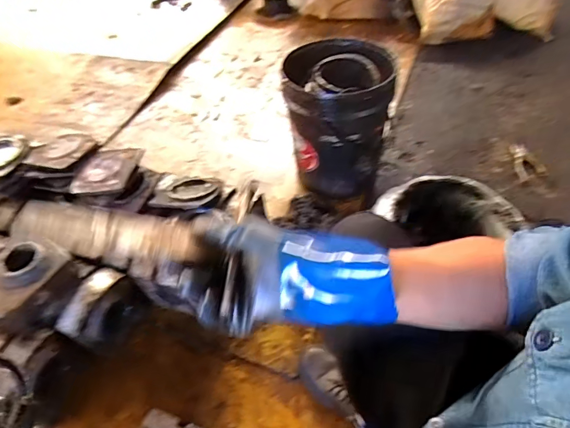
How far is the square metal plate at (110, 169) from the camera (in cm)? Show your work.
Edges: (69, 192), (143, 149)
Actual size ≈ 21.6 cm
Size in the image = sqrt((143 - 69)^2 + (192 - 149)^2) = 86 px
Focal length ≈ 400 px
Distance = focal length * actual size / size in the image = 400 * 21.6 / 86 = 100.5 cm
